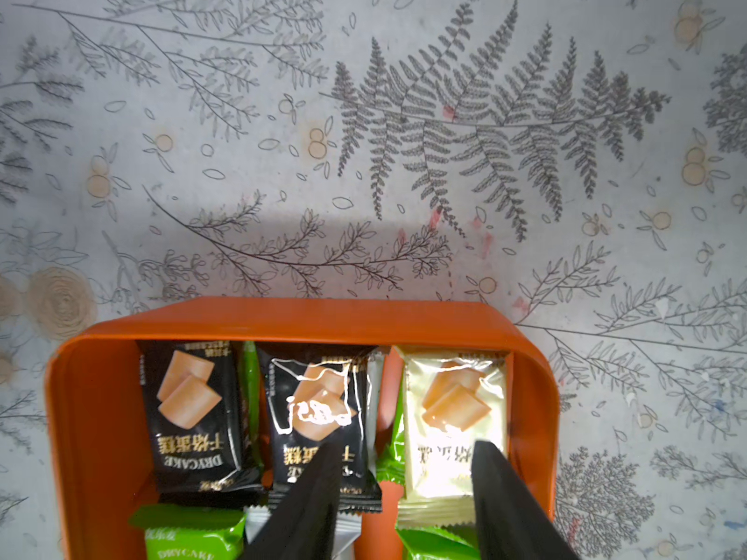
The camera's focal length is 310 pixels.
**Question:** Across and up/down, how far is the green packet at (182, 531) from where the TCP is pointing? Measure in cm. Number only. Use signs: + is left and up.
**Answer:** [10.2, -7.0]

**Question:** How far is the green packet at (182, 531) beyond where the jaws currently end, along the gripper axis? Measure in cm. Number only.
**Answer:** 1.6

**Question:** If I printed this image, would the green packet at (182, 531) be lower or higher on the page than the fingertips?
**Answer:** lower

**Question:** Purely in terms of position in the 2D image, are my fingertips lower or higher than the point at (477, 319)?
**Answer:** lower

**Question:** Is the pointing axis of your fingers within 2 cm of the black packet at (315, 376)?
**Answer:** no

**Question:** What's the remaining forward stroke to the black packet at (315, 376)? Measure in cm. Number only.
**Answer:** 4.0

